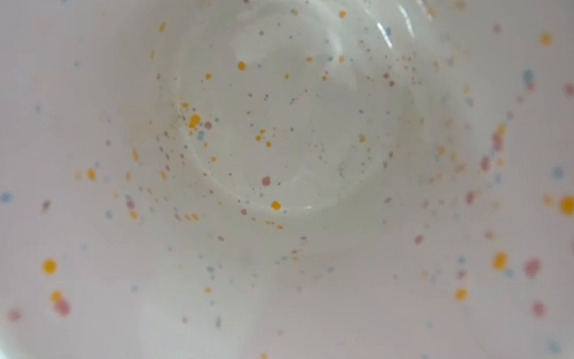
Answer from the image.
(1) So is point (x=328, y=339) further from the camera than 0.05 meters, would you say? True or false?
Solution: True
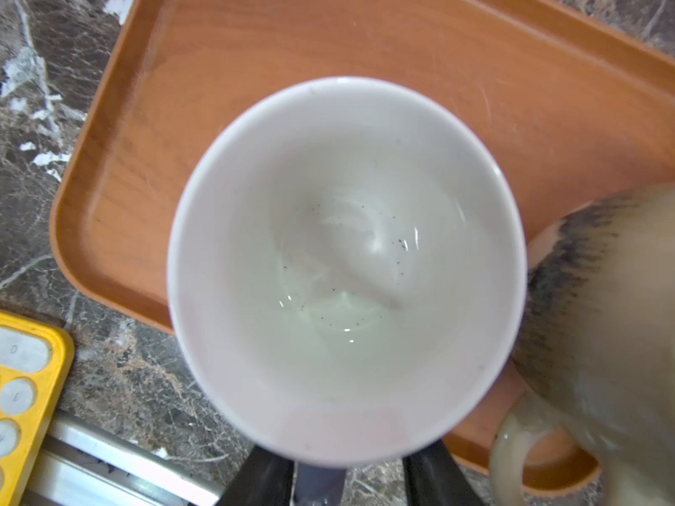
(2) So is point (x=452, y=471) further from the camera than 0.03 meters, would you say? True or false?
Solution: True
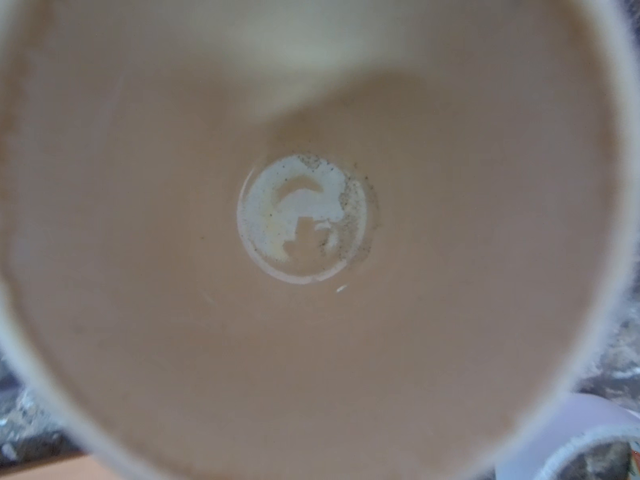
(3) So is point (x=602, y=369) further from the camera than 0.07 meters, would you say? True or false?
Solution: True
